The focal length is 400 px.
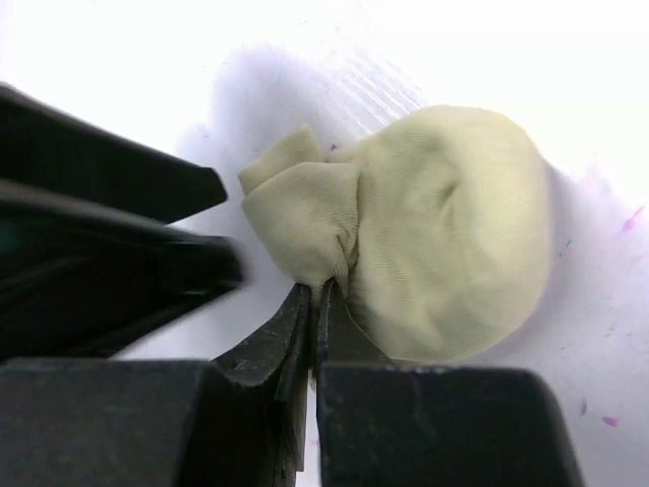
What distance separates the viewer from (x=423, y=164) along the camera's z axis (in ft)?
0.39

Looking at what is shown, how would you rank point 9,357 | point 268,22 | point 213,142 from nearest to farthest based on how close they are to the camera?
point 9,357, point 268,22, point 213,142

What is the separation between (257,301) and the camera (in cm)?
18.2

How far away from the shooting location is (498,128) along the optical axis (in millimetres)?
105

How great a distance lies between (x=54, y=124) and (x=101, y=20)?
0.505ft

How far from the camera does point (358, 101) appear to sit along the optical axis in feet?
0.48

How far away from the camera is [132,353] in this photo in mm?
246

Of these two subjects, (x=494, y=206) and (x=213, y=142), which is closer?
(x=494, y=206)

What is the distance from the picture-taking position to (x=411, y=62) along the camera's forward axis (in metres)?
0.13

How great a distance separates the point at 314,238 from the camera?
0.425 ft

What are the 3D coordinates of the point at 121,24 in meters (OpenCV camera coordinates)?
(-0.121, -0.123, 0.225)

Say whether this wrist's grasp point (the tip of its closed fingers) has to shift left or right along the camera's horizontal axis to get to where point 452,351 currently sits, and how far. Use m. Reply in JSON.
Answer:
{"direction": "right", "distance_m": 0.041}

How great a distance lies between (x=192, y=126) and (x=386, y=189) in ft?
0.39

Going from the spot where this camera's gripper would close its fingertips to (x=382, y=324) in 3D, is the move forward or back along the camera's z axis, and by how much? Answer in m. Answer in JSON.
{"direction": "back", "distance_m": 0.020}

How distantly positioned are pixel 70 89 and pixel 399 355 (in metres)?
0.28

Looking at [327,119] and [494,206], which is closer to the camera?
[494,206]

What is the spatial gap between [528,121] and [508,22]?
0.03 meters

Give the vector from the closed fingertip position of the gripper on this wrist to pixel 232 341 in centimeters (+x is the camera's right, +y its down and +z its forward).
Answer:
(-4.3, 3.0, 4.5)

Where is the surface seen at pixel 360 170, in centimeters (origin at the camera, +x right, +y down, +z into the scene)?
(0.9, -2.3, 13.3)

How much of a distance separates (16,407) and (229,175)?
0.528 feet

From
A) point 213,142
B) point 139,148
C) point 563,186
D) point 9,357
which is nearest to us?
point 9,357

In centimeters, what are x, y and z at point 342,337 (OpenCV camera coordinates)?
(0.2, 2.2, 9.1)

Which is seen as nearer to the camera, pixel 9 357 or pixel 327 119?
pixel 9 357

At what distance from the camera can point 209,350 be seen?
205 mm

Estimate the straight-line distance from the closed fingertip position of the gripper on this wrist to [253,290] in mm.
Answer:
46

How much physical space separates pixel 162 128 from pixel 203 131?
3.3 cm

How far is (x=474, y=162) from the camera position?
0.11 metres
